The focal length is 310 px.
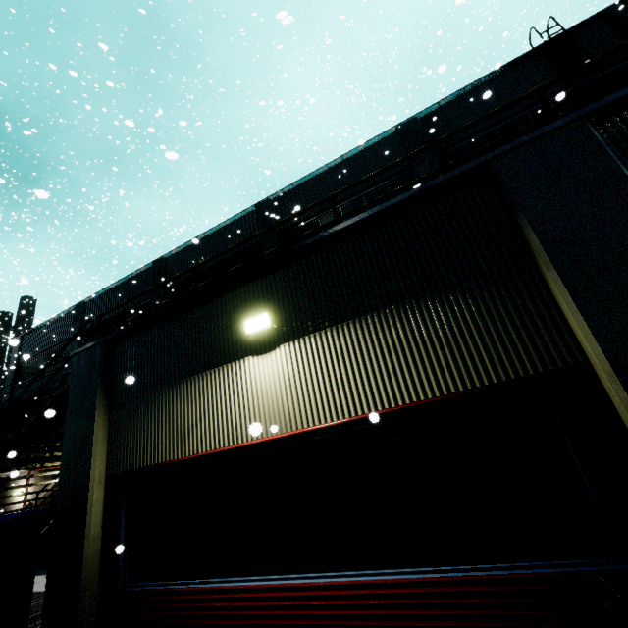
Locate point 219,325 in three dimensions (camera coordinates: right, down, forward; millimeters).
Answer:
(-1562, 186, 5180)

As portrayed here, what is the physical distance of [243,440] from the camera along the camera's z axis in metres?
4.36

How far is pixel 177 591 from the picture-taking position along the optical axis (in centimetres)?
417

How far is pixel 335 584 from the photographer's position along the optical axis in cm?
337

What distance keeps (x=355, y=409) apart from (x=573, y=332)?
2366mm

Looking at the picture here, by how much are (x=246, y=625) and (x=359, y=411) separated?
279 centimetres

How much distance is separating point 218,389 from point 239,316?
45.9 inches

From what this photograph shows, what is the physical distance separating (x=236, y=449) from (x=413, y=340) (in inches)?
111

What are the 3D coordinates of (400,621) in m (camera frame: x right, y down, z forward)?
(0.84, 2.96, 3.03)

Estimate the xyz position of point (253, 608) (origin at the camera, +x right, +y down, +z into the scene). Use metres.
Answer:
(-0.70, 3.44, 3.67)

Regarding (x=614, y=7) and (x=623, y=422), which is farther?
(x=614, y=7)

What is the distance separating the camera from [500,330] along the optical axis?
3342 mm

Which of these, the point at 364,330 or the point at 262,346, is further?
the point at 262,346

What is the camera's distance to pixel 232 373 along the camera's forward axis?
4.78 m

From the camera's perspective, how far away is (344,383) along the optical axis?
12.9 ft

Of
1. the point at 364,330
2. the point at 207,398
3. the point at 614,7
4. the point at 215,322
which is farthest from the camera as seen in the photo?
the point at 614,7

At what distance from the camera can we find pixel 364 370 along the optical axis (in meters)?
3.88

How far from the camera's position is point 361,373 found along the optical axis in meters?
3.88

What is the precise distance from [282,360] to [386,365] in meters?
1.48

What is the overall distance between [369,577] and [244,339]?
3.29m

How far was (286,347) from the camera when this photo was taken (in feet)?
14.7

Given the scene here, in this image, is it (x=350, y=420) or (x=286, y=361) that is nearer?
(x=350, y=420)

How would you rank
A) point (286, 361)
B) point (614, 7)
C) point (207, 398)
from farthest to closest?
point (614, 7), point (207, 398), point (286, 361)
